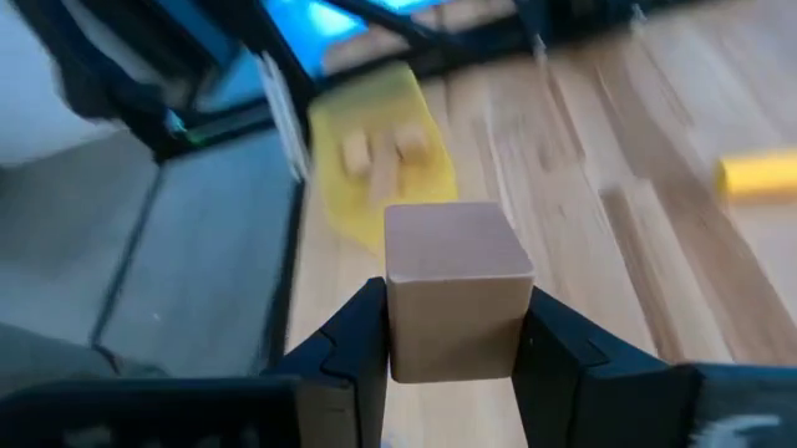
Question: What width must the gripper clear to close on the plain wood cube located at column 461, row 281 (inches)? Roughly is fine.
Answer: It's about 1 inch across.

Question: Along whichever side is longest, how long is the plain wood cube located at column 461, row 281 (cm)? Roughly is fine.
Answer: Maybe 4 centimetres.

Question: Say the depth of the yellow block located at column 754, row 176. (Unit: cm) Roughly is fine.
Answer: 31 centimetres or so.

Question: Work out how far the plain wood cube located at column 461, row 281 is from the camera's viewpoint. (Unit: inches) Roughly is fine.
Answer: I'd estimate 3 inches.

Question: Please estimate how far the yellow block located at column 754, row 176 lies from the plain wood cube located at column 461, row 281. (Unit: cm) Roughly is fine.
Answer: Close to 35 centimetres.

